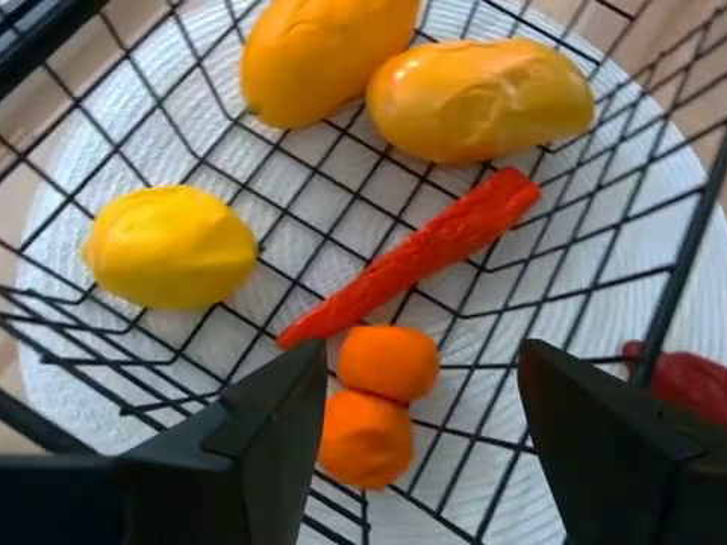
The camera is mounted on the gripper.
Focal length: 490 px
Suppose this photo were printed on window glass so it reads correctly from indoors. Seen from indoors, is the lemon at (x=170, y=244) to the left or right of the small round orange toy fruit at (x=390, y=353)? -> left
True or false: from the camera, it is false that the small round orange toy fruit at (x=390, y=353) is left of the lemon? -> true
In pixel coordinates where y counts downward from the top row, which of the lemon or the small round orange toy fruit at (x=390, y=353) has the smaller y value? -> the lemon
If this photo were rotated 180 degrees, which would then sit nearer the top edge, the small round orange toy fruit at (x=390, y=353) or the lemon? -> the small round orange toy fruit
